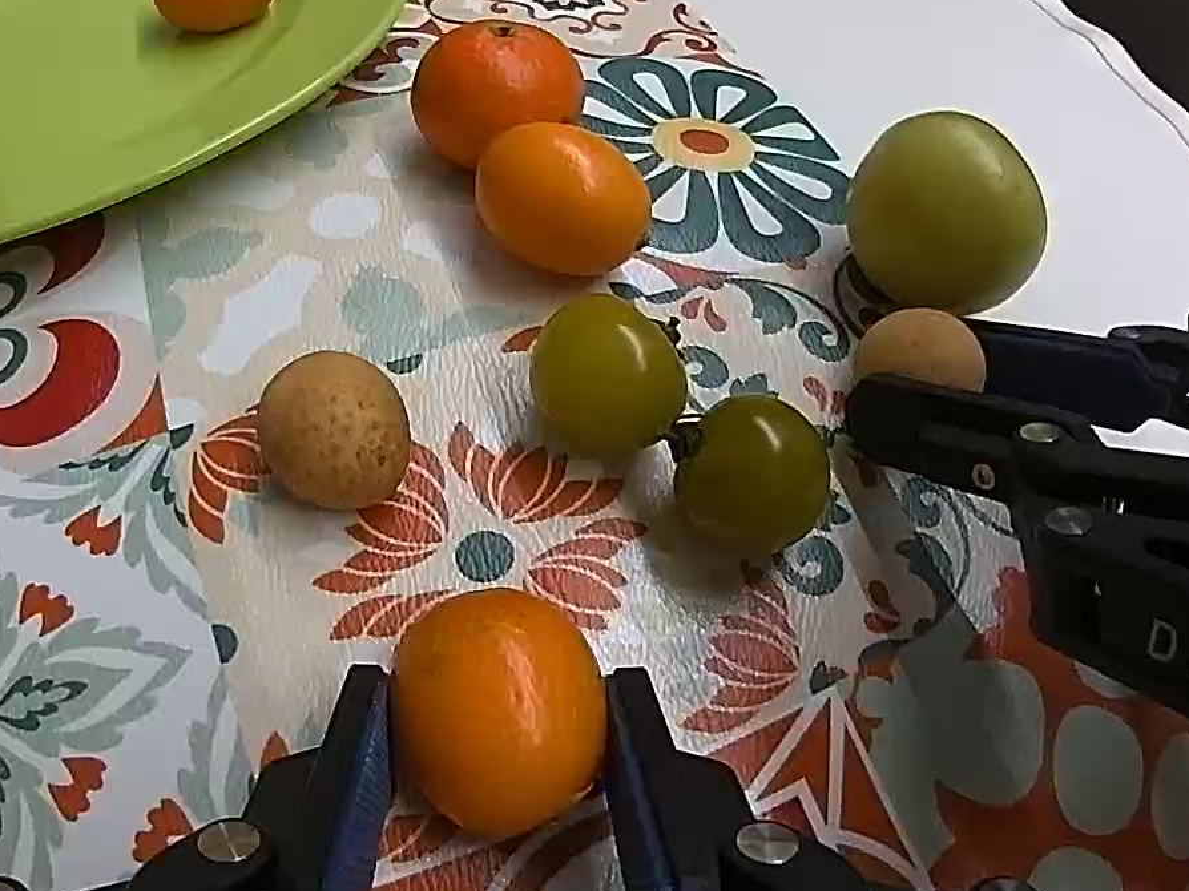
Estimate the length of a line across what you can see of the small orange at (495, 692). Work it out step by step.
True size ≈ 3.5 cm
Endpoints: (482, 589), (513, 834)
Size in pixels = √((513 - 482)² + (834 - 589)²) = 247 px
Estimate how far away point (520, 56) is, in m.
0.17
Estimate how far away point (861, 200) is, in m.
0.17
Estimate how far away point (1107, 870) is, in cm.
11.7
